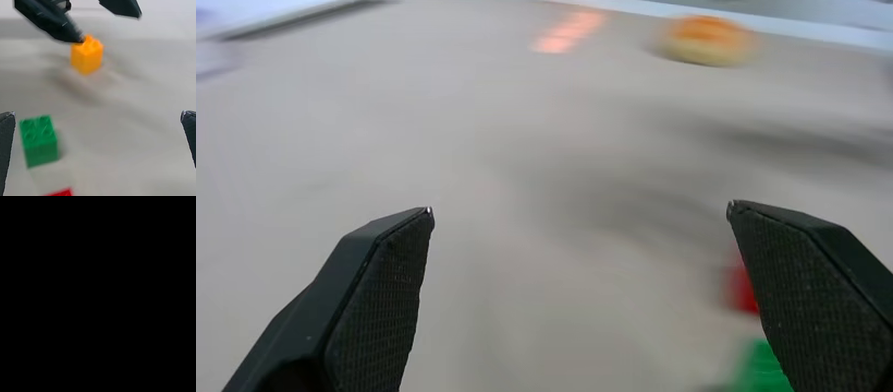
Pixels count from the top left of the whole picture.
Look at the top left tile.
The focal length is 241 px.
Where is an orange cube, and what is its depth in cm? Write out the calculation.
Pixel: (87, 54)
Opposite edges: (87, 35), (87, 74)
Span in pixels = 74 − 35 = 39 px
Physical span ≈ 5.0 cm
Distance = focal length × physical span / span in pixels = 241 × 5.0 / 39 = 30.9 cm
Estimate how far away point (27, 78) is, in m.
0.30
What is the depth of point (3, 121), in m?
0.09
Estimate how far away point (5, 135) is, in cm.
9.0
